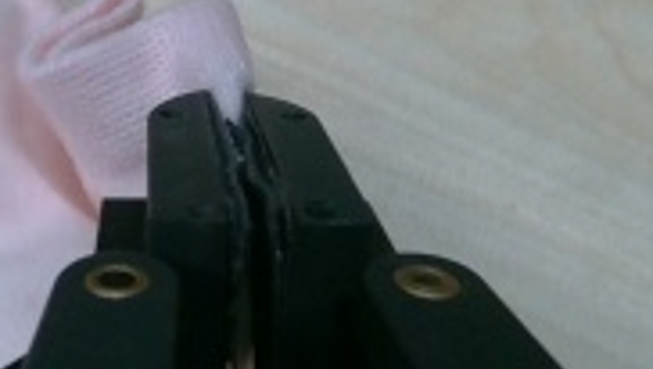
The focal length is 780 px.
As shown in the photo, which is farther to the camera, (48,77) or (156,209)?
(48,77)

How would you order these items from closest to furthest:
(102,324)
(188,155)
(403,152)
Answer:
(102,324)
(188,155)
(403,152)

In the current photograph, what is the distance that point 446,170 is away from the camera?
0.503 feet

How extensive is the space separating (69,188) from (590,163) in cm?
9.5

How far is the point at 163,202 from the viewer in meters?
0.076

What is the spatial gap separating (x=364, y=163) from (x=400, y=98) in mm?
16

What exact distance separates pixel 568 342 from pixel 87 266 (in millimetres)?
96

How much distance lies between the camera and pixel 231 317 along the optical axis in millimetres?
78

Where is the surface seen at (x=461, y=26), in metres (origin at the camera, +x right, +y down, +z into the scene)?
(0.026, -0.032, 0.165)

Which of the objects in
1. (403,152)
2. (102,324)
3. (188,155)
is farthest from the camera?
(403,152)

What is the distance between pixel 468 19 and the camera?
0.165m

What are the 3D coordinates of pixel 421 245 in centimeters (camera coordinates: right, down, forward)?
(1.6, 1.1, 14.8)

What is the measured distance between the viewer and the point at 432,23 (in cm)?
16.5

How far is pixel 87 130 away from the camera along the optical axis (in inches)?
3.96

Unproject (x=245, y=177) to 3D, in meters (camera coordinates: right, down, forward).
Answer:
(-0.009, -0.001, 0.089)

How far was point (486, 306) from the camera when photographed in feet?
0.236

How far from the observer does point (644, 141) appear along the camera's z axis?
0.156 metres

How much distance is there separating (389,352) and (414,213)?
84 mm

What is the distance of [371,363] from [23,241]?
0.166 feet

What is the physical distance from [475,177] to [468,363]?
0.299ft

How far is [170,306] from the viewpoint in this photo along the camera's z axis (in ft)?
0.218
